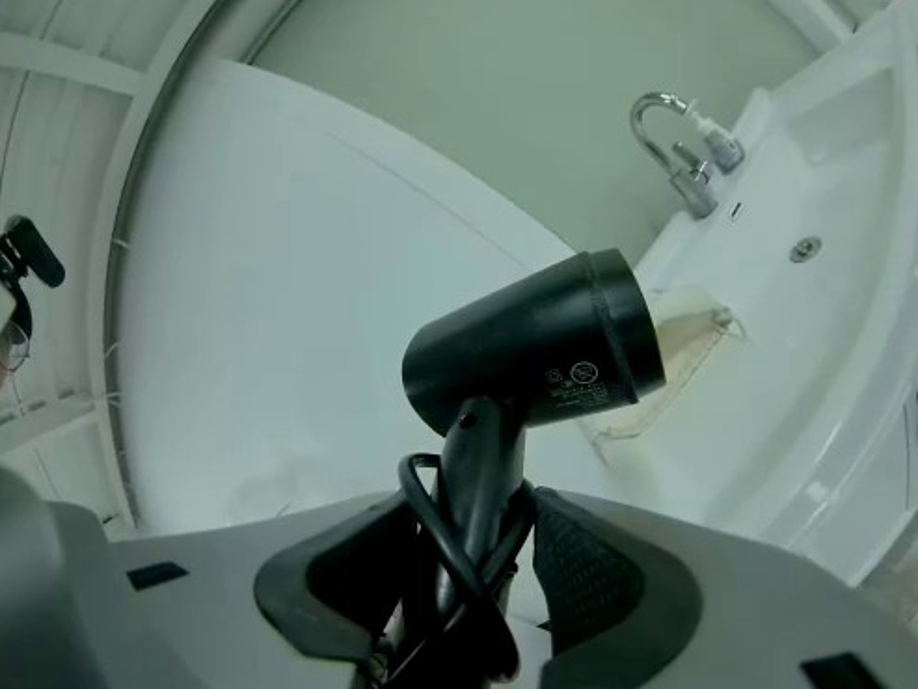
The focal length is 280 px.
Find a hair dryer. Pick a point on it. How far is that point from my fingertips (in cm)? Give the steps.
Where the fingertips would meet: at (453, 482), depth ~ 10.7 cm
Hair dryer: at (535, 360), depth ~ 10.9 cm
Forward = object depth - fingertip depth = 10.9 - 10.7 = 0.2 cm
Right of the fingertips ~ 3.2 cm
Down from the fingertips ~ -4.9 cm
Total distance = sqrt(forward**2 + right**2 + down**2) = sqrt(0.2**2 + 3.2**2 + (-4.9)**2) = 5.9 cm
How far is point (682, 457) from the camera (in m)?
0.233
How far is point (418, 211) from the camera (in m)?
0.598
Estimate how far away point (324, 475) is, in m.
0.832
